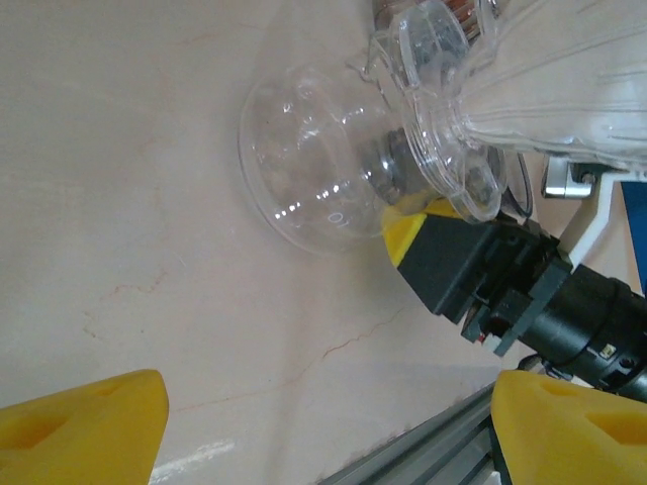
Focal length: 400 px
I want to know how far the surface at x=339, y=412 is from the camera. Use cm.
23 centimetres
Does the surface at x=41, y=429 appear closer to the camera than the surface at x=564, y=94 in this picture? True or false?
True
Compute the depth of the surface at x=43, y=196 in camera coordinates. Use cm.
14 centimetres
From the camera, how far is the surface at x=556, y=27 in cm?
15 centimetres
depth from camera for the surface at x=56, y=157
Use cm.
14 centimetres
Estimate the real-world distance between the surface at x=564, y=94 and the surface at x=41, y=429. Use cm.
18 centimetres
